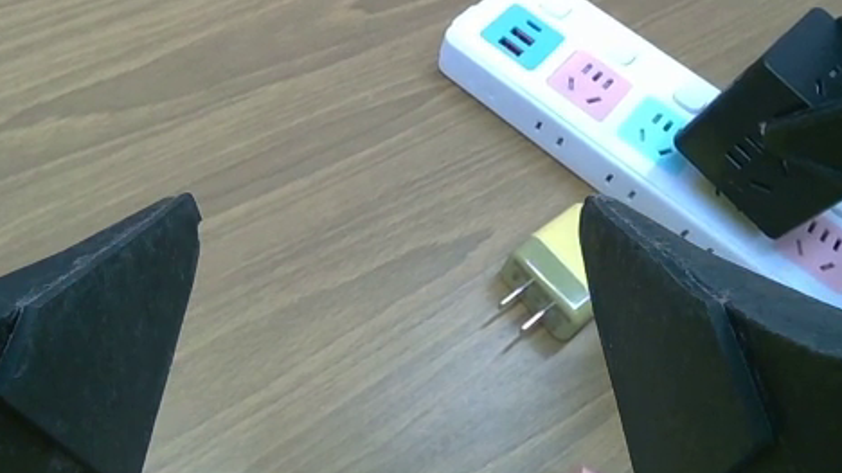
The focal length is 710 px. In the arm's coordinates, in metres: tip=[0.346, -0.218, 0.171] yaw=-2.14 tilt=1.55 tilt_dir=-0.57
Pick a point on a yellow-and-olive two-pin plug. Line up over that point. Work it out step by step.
Yellow-and-olive two-pin plug: at (546, 276)
Spot straight below the gripper: (356, 419)
Error right in the picture ≈ 0.073 m
Error up in the picture ≈ 0.051 m
Picture right, in the arm's axes = (cos(yaw), sin(yaw)) = (cos(-2.14), sin(-2.14)) = (-0.539, -0.842)
Picture up, in the arm's axes = (-sin(yaw), cos(yaw)) = (0.842, -0.539)
Move = error right × picture right + error up × picture up = 0.073 × (-0.539, -0.842) + 0.051 × (0.842, -0.539) = (0.004, -0.089) m
New position = tip + move = (0.346, -0.218) + (0.004, -0.089) = (0.350, -0.307) m
Length of the move = √(0.004² + (-0.089)²) = 0.089 m
Lined up to begin with (within 0.02 m)? 0.089 ≥ 0.02, so no
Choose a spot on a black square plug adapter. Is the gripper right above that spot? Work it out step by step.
Black square plug adapter: at (814, 67)
Spot straight below the gripper: (356, 419)
Error right in the picture ≈ 0.159 m
Error up in the picture ≈ 0.100 m
Picture right, in the arm's axes = (cos(yaw), sin(yaw)) = (cos(-2.14), sin(-2.14)) = (-0.539, -0.842)
Picture up, in the arm's axes = (-sin(yaw), cos(yaw)) = (0.842, -0.539)
Move = error right × picture right + error up × picture up = 0.159 × (-0.539, -0.842) + 0.100 × (0.842, -0.539) = (-0.002, -0.188) m
New position = tip + move = (0.346, -0.218) + (-0.002, -0.188) = (0.344, -0.406) m
Length of the move = √((-0.002)² + (-0.188)²) = 0.188 m
Lined up (within 0.02 m)? 0.188 ≥ 0.02, so no
